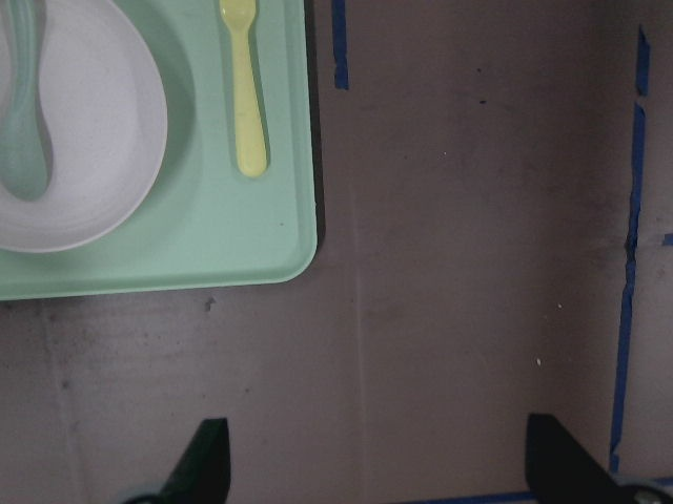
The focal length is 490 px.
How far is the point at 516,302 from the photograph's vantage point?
413 mm

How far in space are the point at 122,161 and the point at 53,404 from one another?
214 mm

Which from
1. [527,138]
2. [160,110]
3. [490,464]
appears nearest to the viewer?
[160,110]

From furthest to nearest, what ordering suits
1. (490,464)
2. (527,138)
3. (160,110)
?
1. (490,464)
2. (527,138)
3. (160,110)

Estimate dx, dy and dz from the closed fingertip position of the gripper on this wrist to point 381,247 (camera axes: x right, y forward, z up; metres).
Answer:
(0.023, 0.236, 0.062)

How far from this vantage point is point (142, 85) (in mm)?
356

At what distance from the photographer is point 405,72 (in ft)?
1.215

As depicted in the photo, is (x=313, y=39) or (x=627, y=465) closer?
(x=313, y=39)

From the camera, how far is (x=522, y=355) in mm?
424

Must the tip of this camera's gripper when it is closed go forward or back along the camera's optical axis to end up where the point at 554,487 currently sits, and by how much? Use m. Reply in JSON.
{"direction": "back", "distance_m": 0.034}

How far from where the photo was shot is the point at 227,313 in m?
0.399

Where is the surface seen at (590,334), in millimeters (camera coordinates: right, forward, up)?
(218, 424, -72)

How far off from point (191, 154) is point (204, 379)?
0.607 feet

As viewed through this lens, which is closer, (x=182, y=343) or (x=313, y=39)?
(x=313, y=39)

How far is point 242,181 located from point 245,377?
0.164 meters

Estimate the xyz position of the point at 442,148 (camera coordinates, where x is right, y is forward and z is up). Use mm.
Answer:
(81, 383, 81)

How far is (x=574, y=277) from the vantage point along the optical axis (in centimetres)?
41.2

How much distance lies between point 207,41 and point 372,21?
4.80 inches

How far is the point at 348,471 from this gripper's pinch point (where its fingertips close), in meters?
0.309

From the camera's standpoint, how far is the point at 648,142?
39.3cm

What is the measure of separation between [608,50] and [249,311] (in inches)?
13.71

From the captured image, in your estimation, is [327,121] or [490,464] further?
[490,464]

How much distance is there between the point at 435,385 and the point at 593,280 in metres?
0.161

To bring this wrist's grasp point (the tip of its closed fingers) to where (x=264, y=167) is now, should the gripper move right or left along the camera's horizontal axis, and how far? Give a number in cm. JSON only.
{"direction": "left", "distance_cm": 6.8}

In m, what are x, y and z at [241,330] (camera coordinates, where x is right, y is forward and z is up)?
(-0.080, 0.403, -0.065)

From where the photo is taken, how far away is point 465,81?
37.4cm

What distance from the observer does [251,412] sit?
419 mm
